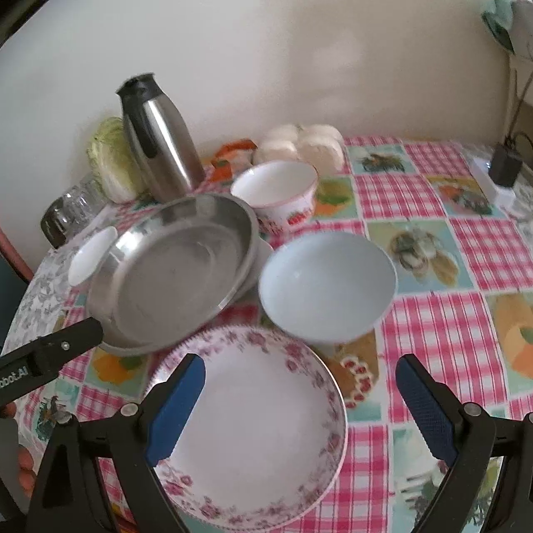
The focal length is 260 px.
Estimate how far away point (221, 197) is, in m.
0.300
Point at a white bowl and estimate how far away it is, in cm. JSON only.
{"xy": [326, 286], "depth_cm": 23.9}
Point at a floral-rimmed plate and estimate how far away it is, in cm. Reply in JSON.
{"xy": [258, 452], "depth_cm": 17.6}
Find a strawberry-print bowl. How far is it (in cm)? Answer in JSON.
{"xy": [279, 188], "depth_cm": 35.6}
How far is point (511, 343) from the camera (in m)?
0.190
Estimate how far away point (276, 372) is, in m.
0.215
